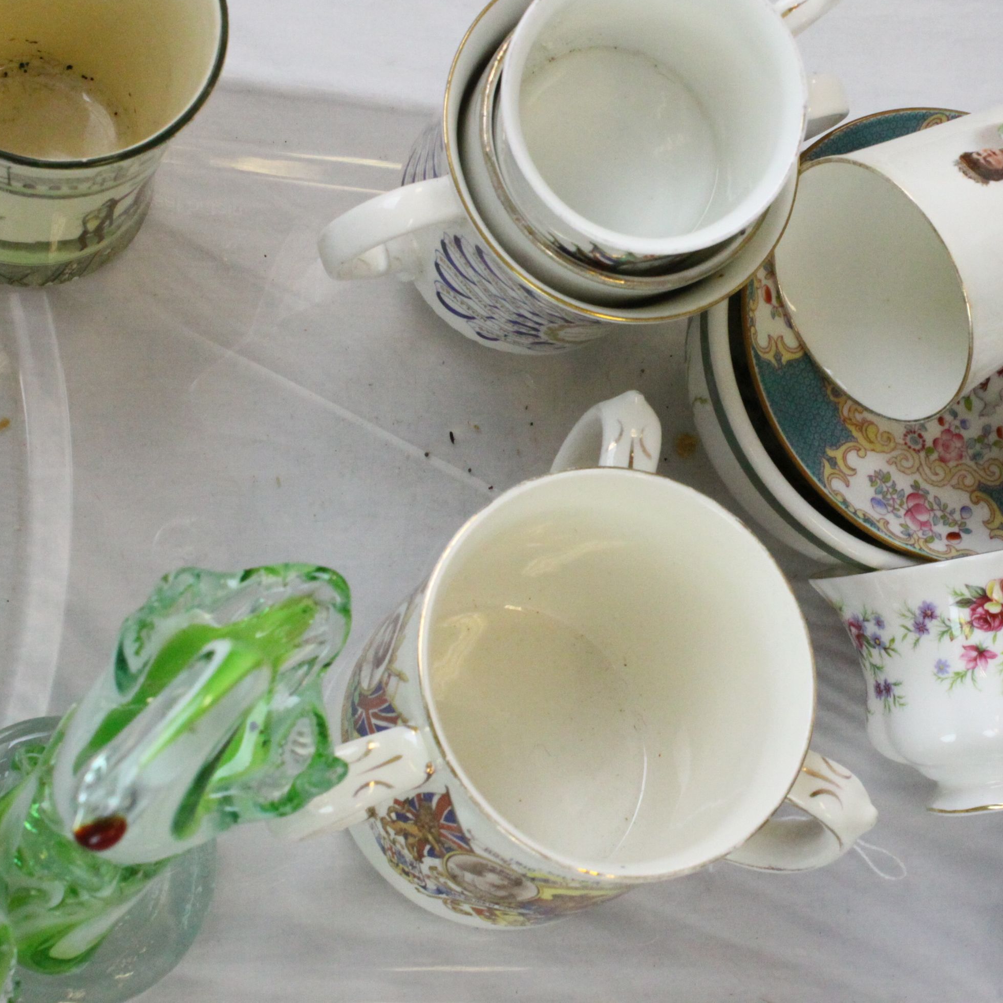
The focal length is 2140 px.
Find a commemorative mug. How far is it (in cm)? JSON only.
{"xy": [585, 701], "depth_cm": 56.4}
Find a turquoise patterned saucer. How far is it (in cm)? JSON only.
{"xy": [905, 459], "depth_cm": 60.4}
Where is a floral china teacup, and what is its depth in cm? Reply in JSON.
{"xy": [989, 669], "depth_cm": 55.5}
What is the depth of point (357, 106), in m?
0.609
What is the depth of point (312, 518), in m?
0.572
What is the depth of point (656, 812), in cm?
55.1
